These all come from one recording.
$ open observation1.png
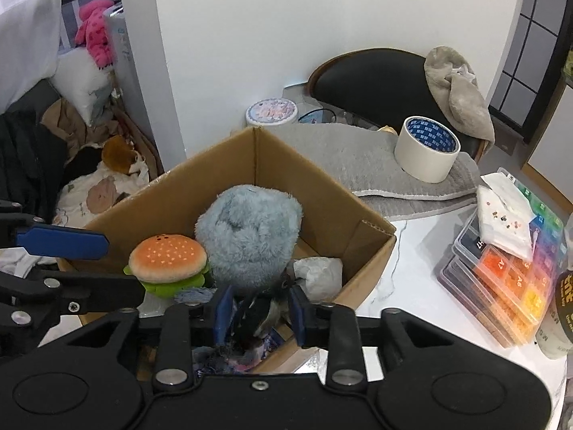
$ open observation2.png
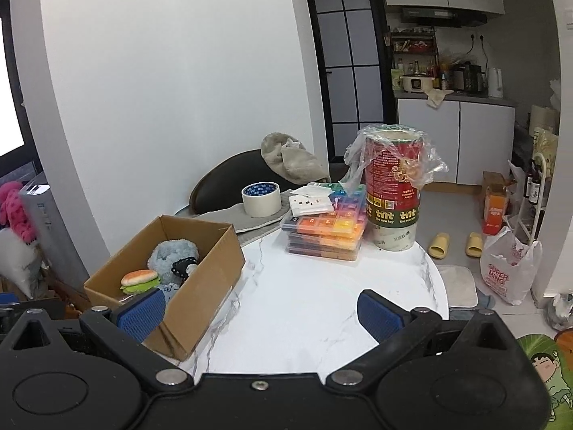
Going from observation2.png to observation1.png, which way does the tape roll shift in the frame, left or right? Right
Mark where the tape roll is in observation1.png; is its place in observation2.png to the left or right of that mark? Left
